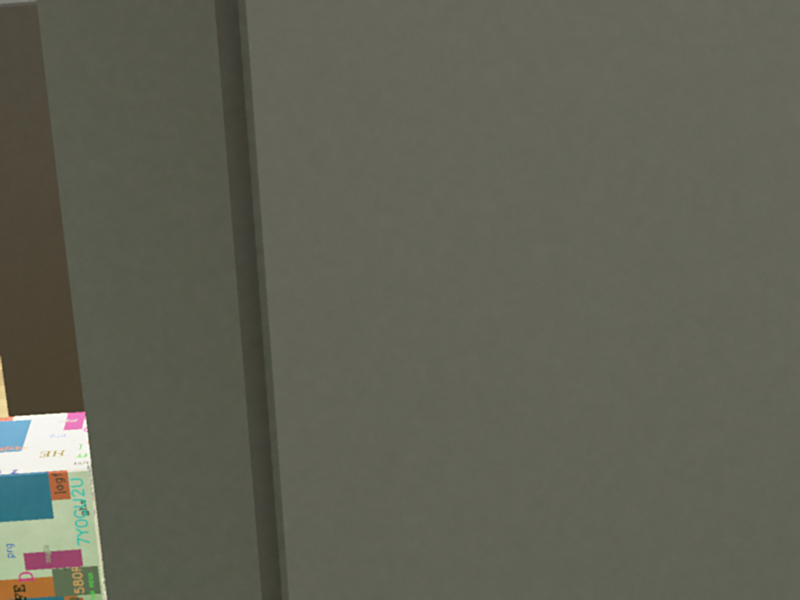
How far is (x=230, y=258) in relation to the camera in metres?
0.261

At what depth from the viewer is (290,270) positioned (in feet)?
0.840

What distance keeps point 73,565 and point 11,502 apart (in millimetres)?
42

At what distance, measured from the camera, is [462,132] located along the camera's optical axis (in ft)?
0.847

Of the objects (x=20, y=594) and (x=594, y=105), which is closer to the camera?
(x=594, y=105)

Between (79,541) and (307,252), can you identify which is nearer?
(307,252)

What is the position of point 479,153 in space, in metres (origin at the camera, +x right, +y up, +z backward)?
(0.013, 0.023, -0.260)

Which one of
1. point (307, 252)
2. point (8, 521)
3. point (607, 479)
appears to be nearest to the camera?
point (307, 252)

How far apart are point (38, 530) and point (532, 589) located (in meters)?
0.508

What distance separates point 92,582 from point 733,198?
0.551 meters

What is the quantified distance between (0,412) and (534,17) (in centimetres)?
340.8

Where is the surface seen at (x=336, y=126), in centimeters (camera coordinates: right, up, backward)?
(-1.0, 2.6, -25.1)

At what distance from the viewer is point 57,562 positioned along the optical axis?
0.766 metres

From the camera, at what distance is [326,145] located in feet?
0.824

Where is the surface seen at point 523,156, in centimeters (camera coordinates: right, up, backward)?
(2.0, 2.3, -26.3)

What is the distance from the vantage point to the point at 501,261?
268 mm

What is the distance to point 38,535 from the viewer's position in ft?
2.494

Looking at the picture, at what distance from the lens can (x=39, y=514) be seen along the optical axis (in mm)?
756

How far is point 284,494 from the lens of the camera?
0.268m

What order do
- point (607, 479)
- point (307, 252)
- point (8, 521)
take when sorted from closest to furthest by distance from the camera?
point (307, 252), point (607, 479), point (8, 521)

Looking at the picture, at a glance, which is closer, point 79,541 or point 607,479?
point 607,479

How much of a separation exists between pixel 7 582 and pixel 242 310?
54.6cm

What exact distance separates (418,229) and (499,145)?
0.72 inches
